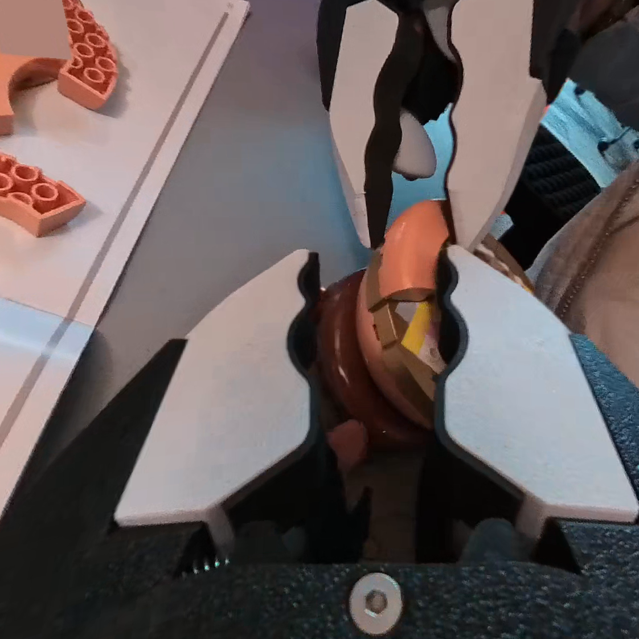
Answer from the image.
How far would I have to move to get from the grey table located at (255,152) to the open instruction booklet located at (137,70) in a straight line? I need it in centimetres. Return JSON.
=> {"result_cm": 5.7}
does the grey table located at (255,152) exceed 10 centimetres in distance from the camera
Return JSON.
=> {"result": true}
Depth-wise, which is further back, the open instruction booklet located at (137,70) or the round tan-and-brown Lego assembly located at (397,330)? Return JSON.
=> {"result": "open instruction booklet"}
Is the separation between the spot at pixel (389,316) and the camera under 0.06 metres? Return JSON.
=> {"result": false}
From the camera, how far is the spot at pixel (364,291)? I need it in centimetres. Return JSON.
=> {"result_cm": 15.2}
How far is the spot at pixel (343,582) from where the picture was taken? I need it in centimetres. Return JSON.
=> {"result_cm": 5.4}
